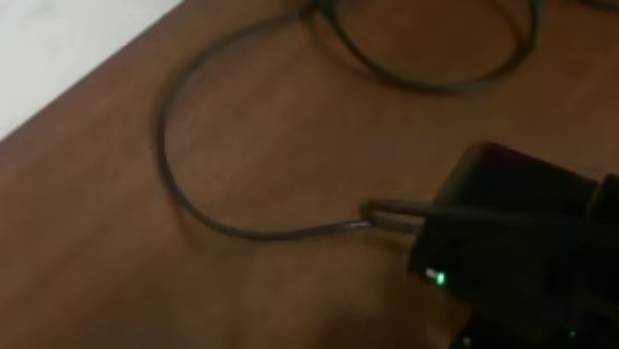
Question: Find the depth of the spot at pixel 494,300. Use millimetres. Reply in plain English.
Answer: The distance between the lens and the spot at pixel 494,300 is 302 millimetres.

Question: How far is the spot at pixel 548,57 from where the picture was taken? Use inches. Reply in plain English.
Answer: In camera coordinates, the spot at pixel 548,57 has a depth of 24.1 inches.

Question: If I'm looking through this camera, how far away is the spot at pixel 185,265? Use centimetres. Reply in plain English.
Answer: Relative to the camera, the spot at pixel 185,265 sits at a depth of 48.8 centimetres.

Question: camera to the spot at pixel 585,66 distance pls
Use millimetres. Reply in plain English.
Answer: Looking through the camera, the spot at pixel 585,66 is about 613 millimetres away.

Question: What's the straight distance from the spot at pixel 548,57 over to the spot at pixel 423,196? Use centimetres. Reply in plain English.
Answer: Going straight from the spot at pixel 548,57 to the spot at pixel 423,196 covers 17.1 centimetres.

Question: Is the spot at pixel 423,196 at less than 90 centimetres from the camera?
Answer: yes

